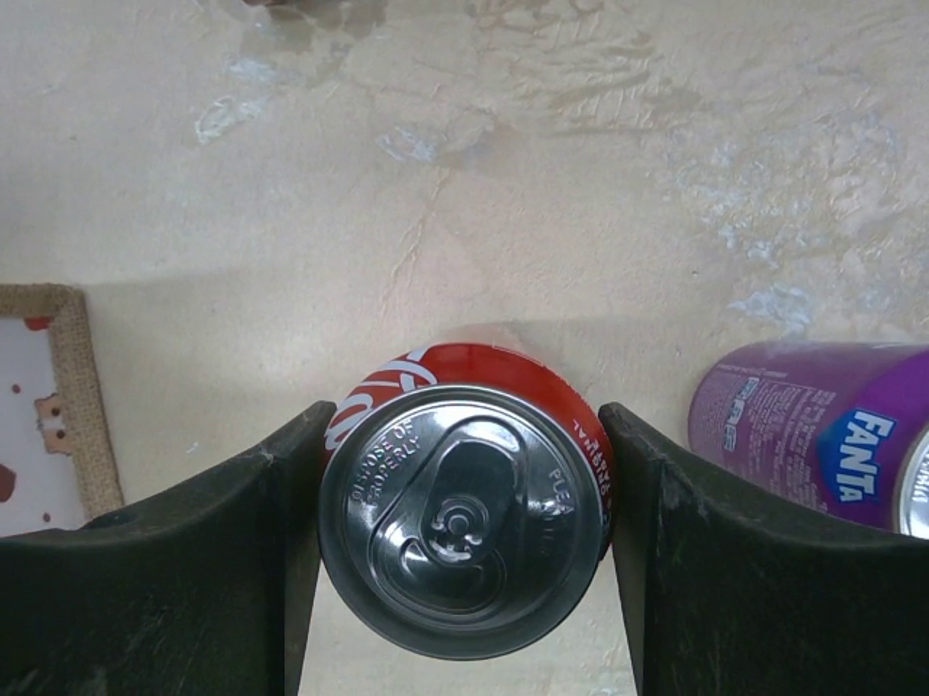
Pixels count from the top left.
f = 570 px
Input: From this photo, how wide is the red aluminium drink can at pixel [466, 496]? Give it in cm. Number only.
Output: 5.8
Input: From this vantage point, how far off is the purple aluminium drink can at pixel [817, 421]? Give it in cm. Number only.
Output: 13.6
